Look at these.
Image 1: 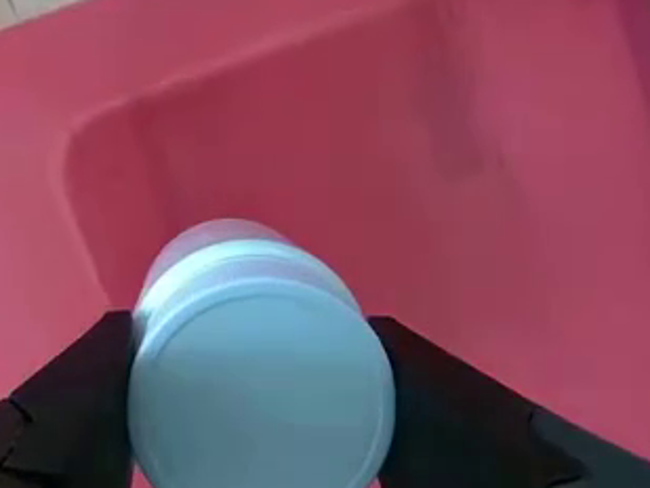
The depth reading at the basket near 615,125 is 20 cm.
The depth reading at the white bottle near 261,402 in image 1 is 9 cm.
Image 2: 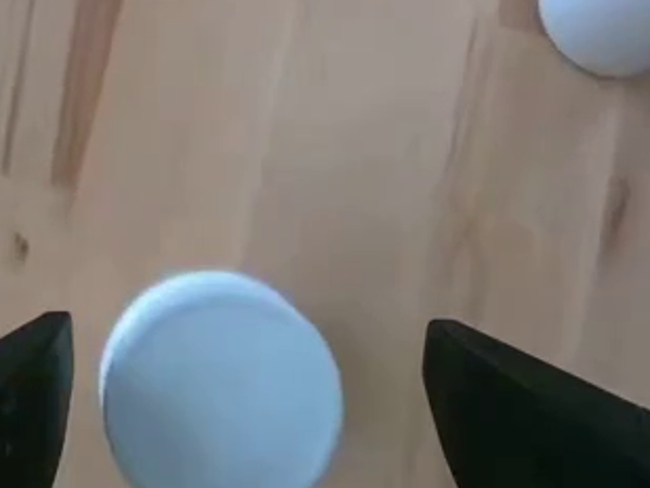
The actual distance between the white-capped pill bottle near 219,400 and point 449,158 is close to 11 cm.
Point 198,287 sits 10 cm from the camera.
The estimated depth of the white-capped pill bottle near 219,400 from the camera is 10 cm.
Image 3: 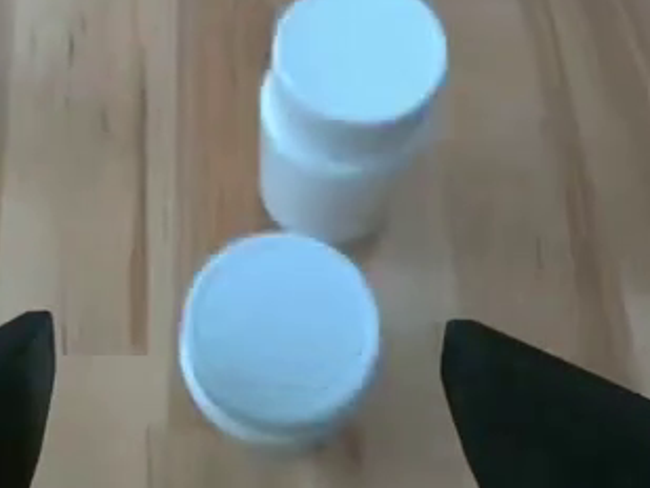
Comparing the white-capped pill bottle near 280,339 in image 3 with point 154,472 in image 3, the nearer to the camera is the white-capped pill bottle near 280,339 in image 3.
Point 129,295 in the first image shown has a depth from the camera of 19 cm.
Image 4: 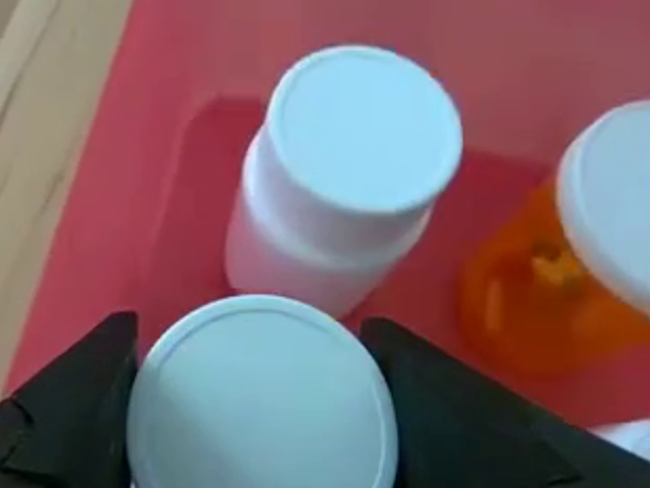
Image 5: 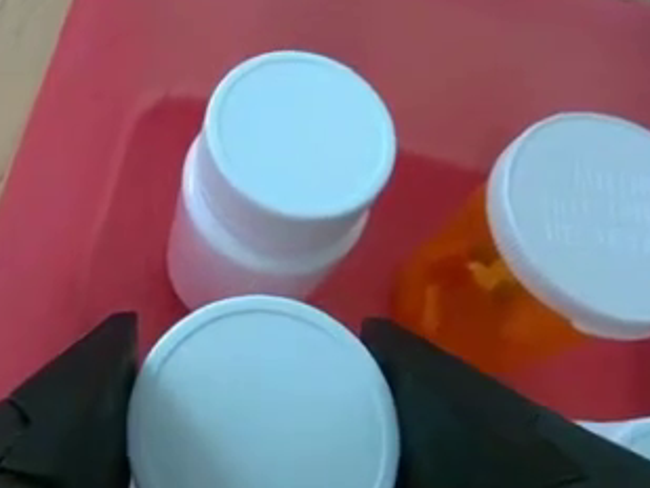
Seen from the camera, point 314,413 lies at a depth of 9 cm.
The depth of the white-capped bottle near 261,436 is 9 cm.
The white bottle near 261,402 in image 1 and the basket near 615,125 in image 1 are 15 cm apart.
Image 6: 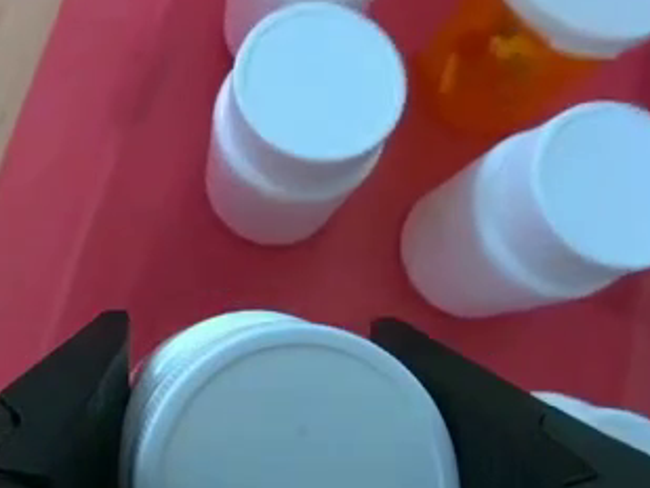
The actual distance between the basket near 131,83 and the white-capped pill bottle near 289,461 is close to 16 cm.
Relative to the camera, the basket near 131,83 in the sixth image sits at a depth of 21 cm.
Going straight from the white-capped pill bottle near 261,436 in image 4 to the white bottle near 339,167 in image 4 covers 5 cm.
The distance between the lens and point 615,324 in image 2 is 19 cm.
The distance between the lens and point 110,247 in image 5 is 18 cm.
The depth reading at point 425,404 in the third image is 19 cm.
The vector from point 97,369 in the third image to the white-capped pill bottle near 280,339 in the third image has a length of 9 cm.
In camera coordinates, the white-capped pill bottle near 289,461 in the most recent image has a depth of 7 cm.
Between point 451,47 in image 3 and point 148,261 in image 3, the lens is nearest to point 148,261 in image 3.
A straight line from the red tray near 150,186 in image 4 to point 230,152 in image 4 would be 3 cm long.
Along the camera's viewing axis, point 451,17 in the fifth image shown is 17 cm out.
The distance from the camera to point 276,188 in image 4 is 13 cm.
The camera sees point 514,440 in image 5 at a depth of 7 cm.
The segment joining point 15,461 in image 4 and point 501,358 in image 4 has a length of 15 cm.
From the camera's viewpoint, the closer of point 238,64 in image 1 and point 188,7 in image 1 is point 188,7 in image 1.
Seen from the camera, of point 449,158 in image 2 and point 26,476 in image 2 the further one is point 449,158 in image 2.
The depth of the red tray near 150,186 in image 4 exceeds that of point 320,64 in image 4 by 6 cm.
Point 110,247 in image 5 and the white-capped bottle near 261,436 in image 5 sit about 11 cm from each other.
